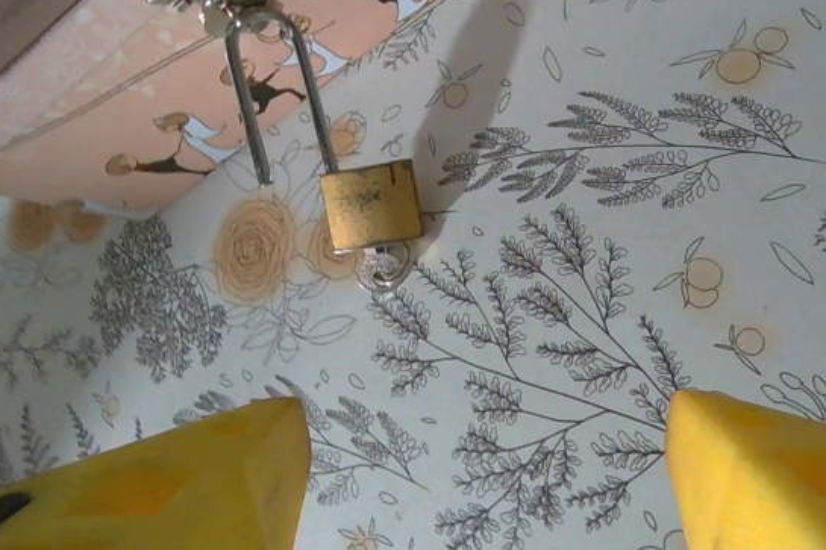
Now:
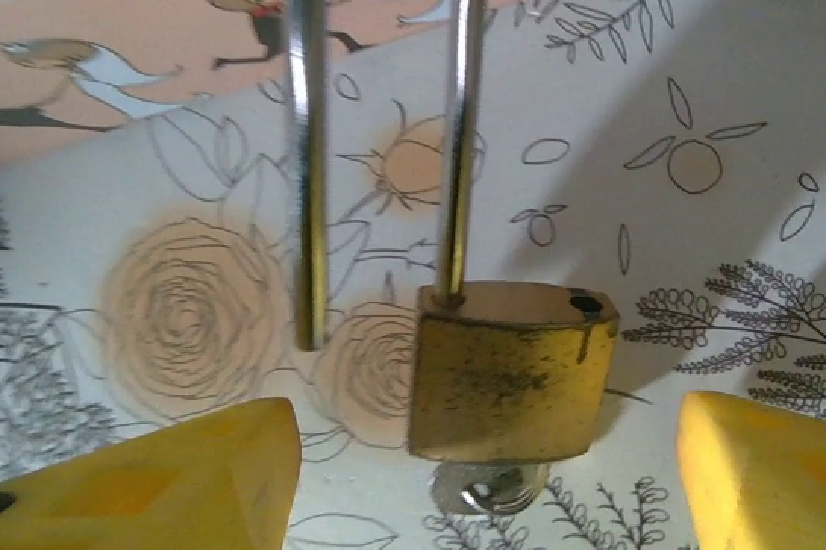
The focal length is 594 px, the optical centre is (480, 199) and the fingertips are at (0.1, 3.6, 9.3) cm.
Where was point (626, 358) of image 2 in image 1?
[441, 194]
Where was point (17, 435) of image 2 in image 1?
[184, 333]
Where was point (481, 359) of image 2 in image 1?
[346, 189]
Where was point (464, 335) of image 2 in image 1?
[336, 179]
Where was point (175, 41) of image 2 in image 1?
[218, 107]
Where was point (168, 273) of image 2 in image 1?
[240, 230]
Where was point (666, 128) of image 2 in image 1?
[440, 82]
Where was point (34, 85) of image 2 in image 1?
[169, 144]
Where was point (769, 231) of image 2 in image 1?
[493, 111]
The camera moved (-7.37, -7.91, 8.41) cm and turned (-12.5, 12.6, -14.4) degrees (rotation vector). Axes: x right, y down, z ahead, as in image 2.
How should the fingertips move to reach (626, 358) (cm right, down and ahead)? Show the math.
In image 1: (441, 194)
Lens distortion: small
Corrected for the turn = (441, 194) rotated by (12.5, -12.6, 14.4) degrees = (323, 32)
Parallax in y = 32 - 358 = -326 px
Pixels from centre = 32 - 199 = -167 px
Depth = (focal length · move down - pixels from centre · move ahead) / parallax = (594 · (-7.91) - (-167) · 8.41) / (-326) = (-4698.54 - (-1404.47)) / (-326) = -3294.07 / (-326) = 10.1 cm
Right of the camera = (x - centre x) · depth / focal length = (626 - 480) · 10.1 / 594 = 2.5 cm
Down from the camera = (y - centre y) · depth / focal length = (358 - 199) · 10.1 / 594 = 2.7 cm
From the fingertips = (right, down, depth) - fingertips = (2.5, 2.7, 10.1) - (0.1, 3.6, 9.3) = (2.4, -0.9, 0.8) cm
Between the fingers? maybe
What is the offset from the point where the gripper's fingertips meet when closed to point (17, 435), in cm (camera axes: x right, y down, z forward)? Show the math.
In image 1: (184, 333)
Lens distortion: small
Corrected for the turn = (184, 333) rotated by (12.5, -12.6, 14.4) degrees = (-8, 106)
Parallax in y = 106 - 435 = -329 px
Pixels from centre = 106 - 199 = -93 px
Depth = (focal length · move down - pixels from centre · move ahead) / parallax = (594 · (-7.91) - (-93) · 8.41) / (-329) = (-4698.54 - (-782.13)) / (-329) = -3916.41 / (-329) = 11.9 cm
Right of the camera = (x - centre x) · depth / focal length = (17 - 480) · 11.9 / 594 = -9.3 cm
Down from the camera = (y - centre y) · depth / focal length = (435 - 199) · 11.9 / 594 = 4.7 cm
From the fingertips = (right, down, depth) - fingertips = (-9.3, 4.7, 11.9) - (0.1, 3.6, 9.3) = (-9.4, 1.1, 2.6) cm
Between the fingers? no
